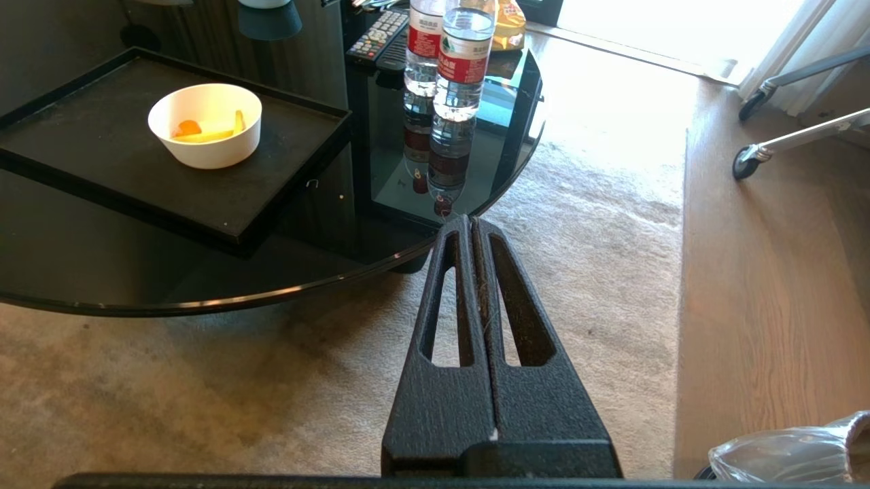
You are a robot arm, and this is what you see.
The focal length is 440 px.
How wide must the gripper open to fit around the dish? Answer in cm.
11.9
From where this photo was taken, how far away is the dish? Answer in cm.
53.9
